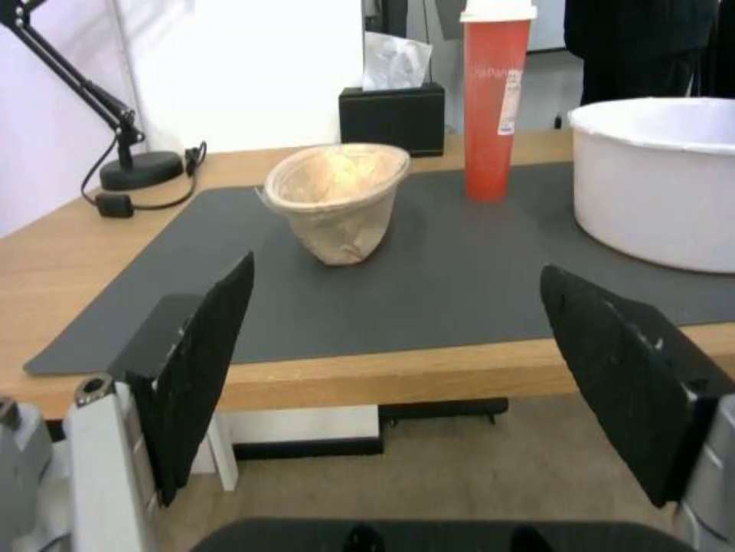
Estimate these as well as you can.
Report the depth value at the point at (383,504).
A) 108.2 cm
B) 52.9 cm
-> A
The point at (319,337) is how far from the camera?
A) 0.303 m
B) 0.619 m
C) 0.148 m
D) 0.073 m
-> A
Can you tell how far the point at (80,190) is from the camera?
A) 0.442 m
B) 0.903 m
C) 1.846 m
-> B
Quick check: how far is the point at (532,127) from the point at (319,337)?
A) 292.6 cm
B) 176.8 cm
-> A
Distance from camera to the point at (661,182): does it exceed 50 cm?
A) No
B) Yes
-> A
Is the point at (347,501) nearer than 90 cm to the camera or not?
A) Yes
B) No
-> B
